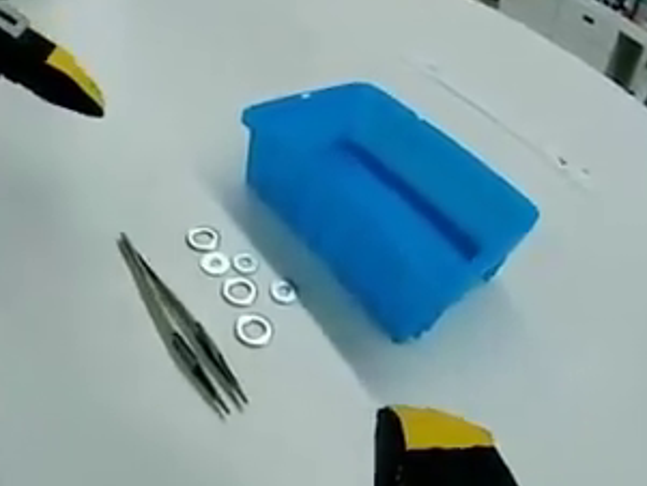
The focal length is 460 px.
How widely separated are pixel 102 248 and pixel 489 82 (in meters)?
0.525

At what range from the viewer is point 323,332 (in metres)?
0.238

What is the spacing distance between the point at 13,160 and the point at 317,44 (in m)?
0.381

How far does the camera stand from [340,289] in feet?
0.856

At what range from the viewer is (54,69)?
0.673 feet

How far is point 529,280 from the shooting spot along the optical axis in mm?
305

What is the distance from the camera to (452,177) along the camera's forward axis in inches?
12.18

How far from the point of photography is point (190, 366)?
20.4cm

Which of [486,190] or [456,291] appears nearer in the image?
[456,291]

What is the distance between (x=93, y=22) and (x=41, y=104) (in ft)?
0.716

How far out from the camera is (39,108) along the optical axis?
0.319 meters

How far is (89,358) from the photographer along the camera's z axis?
0.190 m

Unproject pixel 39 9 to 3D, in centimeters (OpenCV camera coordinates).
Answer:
(-38.3, -33.6, 48.7)

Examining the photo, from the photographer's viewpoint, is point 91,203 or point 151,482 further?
point 91,203

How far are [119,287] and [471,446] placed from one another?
200mm

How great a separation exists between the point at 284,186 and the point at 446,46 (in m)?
0.495

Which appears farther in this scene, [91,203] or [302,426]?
[91,203]

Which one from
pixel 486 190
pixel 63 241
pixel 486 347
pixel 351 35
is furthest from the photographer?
pixel 351 35

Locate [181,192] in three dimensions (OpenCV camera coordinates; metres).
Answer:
(-0.093, -0.033, 0.286)

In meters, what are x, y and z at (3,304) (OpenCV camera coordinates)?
(-0.164, 0.036, 0.193)

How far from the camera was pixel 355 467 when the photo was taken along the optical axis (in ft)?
0.623

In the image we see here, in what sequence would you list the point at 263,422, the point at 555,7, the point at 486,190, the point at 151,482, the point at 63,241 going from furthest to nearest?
the point at 555,7 → the point at 486,190 → the point at 63,241 → the point at 263,422 → the point at 151,482

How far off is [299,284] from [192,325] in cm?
6.6
